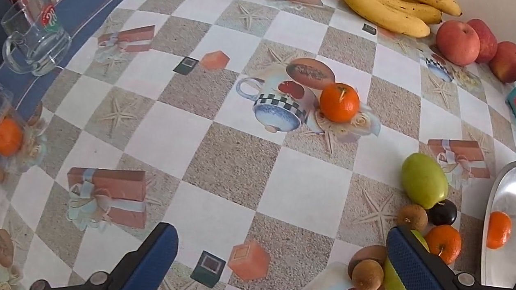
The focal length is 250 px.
[request] Give your best guess for how wide the small orange at pixel (340, 100) is. Use cm. Answer in JSON.
[reply] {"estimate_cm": 3.6}
[request] Report the depth value at the small orange at pixel (340, 100). Use cm. Answer in JSON.
[reply] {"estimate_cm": 21.0}
